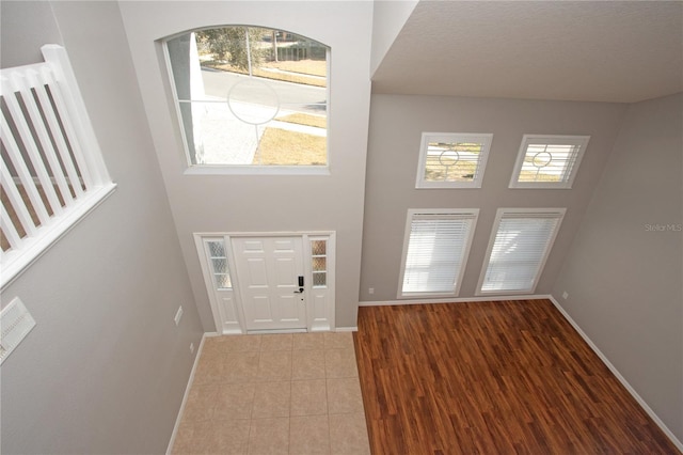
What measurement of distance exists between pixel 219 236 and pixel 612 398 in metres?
5.86

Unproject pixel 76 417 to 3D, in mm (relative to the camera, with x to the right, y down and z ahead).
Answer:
(-1863, 1331, 2100)

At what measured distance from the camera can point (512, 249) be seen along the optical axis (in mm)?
5285

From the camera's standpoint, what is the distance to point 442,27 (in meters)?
1.88

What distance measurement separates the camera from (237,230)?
402 cm

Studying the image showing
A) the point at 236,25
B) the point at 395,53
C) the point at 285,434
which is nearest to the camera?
the point at 395,53

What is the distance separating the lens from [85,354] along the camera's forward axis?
2.22m

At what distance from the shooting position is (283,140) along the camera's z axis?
3732mm

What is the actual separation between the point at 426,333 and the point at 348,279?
172 cm

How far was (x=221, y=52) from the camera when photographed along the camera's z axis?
3.28 meters

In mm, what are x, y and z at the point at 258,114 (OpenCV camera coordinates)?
(-985, -1341, 3559)

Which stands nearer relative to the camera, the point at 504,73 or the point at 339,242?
the point at 504,73

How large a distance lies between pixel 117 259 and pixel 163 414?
1.97 m

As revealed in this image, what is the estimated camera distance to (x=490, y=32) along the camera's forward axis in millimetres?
1946

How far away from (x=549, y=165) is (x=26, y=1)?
5924 millimetres

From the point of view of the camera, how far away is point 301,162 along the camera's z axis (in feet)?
12.8

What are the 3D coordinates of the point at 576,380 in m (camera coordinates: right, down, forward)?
(3.43, 2.23, 4.36)

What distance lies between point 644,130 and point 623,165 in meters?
0.50

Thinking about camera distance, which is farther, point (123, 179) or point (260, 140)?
point (260, 140)

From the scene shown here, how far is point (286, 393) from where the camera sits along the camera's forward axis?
13.4 ft

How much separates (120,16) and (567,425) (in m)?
6.85

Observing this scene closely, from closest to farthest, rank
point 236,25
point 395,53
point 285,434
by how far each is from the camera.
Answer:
point 395,53, point 236,25, point 285,434

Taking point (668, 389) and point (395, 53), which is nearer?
point (395, 53)
